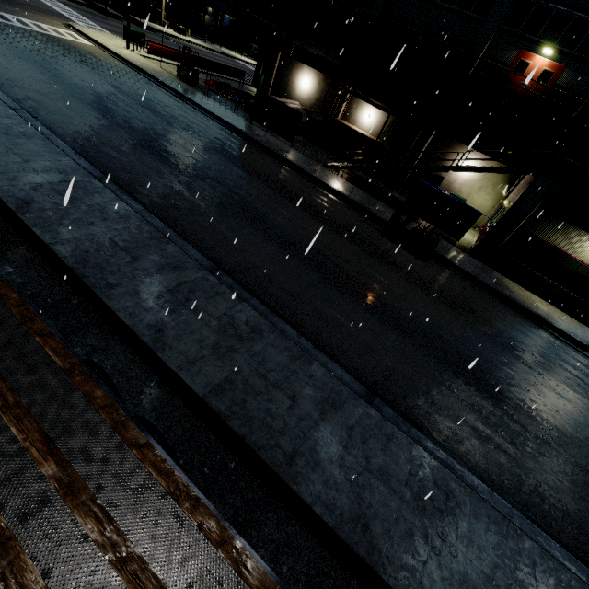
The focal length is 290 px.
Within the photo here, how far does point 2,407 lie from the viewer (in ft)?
10.3

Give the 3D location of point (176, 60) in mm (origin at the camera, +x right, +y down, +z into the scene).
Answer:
(-11639, -23052, 28984)

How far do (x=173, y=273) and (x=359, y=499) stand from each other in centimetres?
611

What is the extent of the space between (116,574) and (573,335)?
18518 millimetres

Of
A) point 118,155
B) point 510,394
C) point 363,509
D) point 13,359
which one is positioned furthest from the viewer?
point 118,155

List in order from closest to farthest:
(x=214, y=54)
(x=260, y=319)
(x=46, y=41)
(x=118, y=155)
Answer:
(x=260, y=319), (x=118, y=155), (x=46, y=41), (x=214, y=54)

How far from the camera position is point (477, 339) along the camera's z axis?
1087 cm

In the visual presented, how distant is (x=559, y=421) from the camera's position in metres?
8.96

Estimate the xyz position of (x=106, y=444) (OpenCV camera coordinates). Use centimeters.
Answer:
(-208, 166, 325)

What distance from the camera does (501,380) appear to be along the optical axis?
9.46 metres

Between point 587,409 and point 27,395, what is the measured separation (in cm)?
1496

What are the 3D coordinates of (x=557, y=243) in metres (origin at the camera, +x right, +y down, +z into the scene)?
(13.70, -2.66, 15.36)

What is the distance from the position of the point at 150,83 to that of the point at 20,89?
1051cm

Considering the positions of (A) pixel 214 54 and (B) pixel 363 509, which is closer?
(B) pixel 363 509

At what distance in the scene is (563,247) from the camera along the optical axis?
15273mm

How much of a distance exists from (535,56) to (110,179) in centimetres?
2577

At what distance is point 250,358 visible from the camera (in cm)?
623

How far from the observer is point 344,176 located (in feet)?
68.2

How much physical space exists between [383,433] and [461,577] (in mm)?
2286

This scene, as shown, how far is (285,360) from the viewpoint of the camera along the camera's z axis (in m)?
6.53

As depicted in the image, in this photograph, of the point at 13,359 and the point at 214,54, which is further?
the point at 214,54

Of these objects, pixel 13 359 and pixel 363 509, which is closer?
pixel 13 359

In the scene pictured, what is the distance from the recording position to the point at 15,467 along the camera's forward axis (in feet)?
9.37
